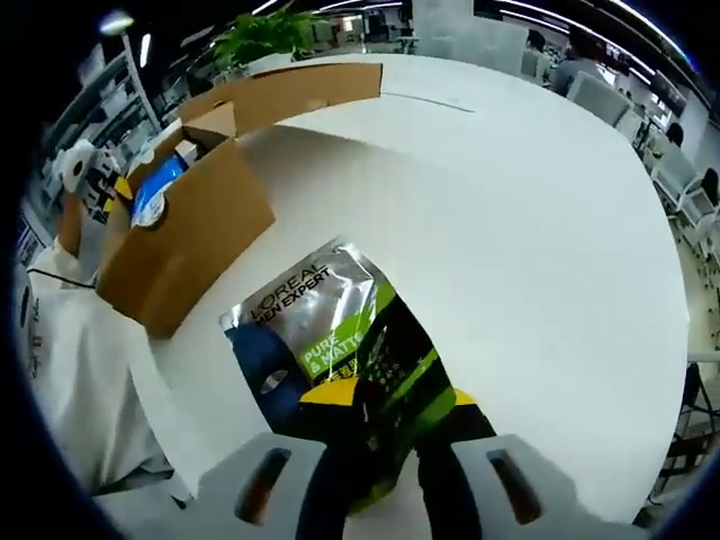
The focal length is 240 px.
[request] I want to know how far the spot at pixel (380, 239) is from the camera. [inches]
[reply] 7.6
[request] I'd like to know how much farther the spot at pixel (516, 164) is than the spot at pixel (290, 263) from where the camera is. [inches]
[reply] 1.7
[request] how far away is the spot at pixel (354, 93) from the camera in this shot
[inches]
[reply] 7.3
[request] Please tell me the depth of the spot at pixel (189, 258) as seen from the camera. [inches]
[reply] 6.2
